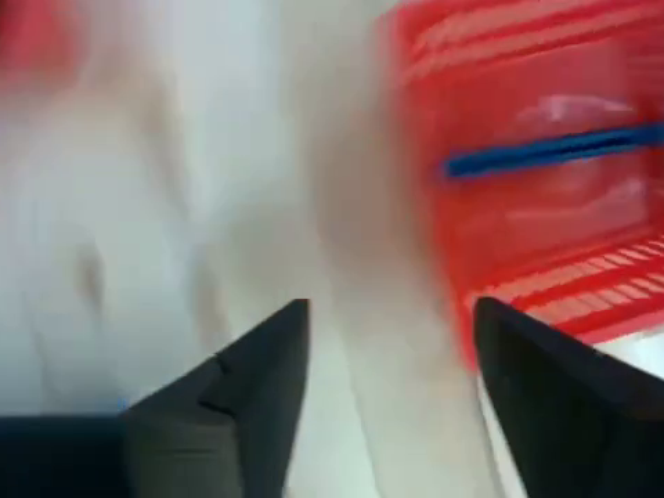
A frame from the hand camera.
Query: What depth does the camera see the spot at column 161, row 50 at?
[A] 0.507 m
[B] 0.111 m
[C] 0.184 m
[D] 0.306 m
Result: C
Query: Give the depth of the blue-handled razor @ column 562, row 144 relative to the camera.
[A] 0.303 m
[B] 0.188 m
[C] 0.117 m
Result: B
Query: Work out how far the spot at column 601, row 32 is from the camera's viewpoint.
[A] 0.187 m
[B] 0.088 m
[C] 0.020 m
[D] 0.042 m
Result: A
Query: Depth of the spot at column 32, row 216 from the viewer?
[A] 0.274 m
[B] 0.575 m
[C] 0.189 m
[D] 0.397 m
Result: C
